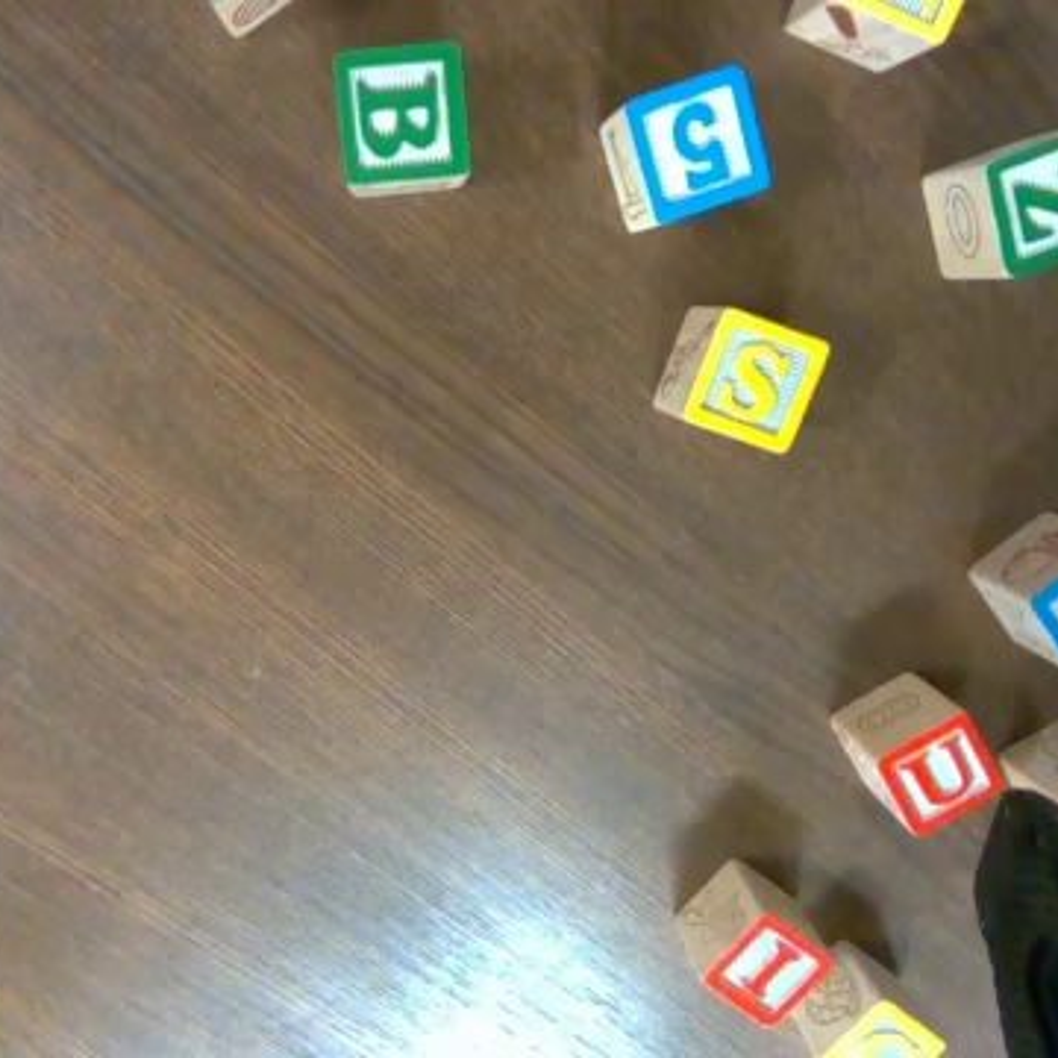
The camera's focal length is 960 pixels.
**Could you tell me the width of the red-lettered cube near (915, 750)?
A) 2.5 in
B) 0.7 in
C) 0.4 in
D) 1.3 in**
D

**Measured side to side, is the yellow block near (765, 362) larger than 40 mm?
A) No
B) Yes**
A

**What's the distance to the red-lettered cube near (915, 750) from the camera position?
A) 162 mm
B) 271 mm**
B

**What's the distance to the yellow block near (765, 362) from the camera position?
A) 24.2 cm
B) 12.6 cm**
A

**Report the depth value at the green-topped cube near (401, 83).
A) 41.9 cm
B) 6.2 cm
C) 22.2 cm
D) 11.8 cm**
C

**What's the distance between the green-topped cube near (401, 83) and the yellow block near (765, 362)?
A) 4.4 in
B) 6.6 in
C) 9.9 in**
A

